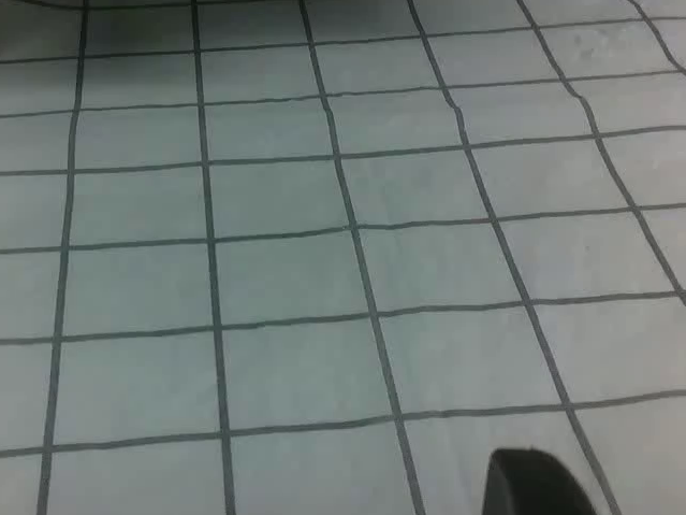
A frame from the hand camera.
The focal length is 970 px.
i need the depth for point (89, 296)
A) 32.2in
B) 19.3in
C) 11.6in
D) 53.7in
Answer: C) 11.6in
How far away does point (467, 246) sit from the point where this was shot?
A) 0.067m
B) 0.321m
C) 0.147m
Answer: B) 0.321m
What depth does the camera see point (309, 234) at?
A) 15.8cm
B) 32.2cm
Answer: B) 32.2cm
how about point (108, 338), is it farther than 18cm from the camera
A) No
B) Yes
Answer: B) Yes
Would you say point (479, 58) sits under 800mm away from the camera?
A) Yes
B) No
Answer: A) Yes
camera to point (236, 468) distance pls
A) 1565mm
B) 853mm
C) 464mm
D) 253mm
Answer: D) 253mm
